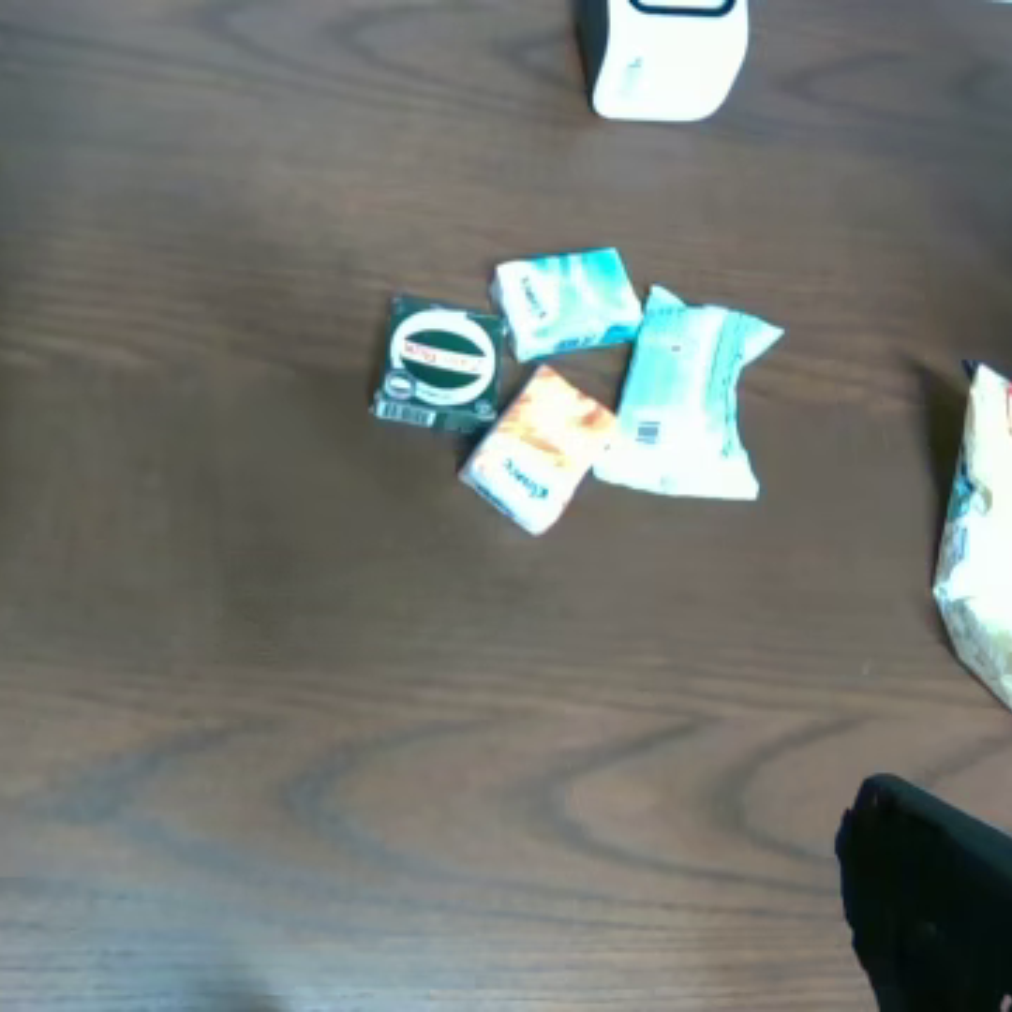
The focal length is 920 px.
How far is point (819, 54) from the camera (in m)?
0.630
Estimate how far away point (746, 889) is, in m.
0.432
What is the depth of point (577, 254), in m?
0.504
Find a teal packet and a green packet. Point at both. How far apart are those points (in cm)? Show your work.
Teal packet: at (569, 305), depth ≈ 49.5 cm
Green packet: at (445, 349), depth ≈ 48.2 cm
Gap in the image plane ≈ 7.3 cm
Depth gap = 49.5 - 48.2 = 1.3 cm
Total distance = √(gap in the image plane² + depth gap²) = √(7.3² + 1.3²) = 7.4 cm
